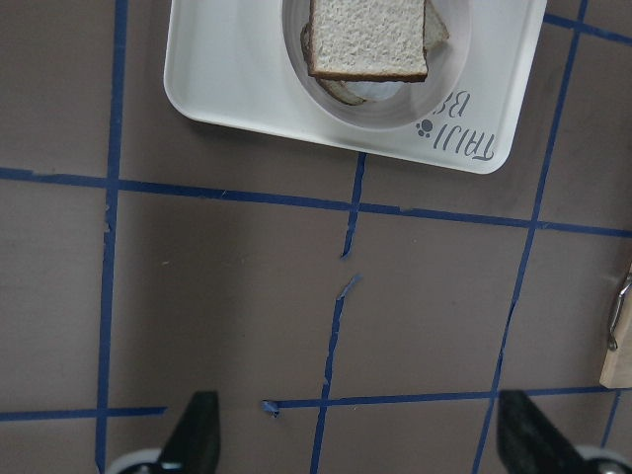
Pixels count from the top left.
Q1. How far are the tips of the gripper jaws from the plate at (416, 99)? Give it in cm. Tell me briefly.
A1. 39.0 centimetres from the fingertips.

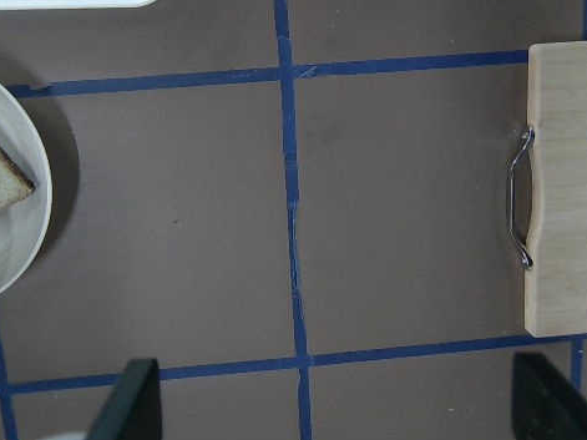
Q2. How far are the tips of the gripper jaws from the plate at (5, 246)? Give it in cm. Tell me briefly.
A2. 35.8 centimetres from the fingertips.

